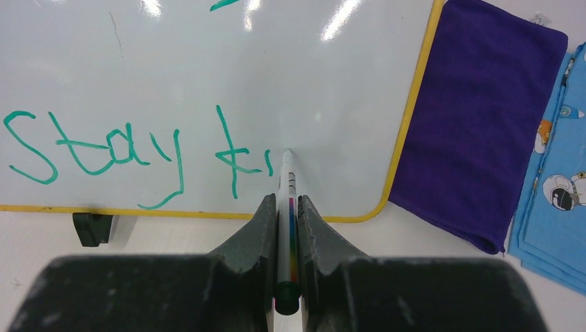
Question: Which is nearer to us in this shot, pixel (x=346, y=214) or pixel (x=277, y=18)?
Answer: pixel (x=277, y=18)

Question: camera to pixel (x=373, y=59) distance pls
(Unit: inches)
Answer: 7.7

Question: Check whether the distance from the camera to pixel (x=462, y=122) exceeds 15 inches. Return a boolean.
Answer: False

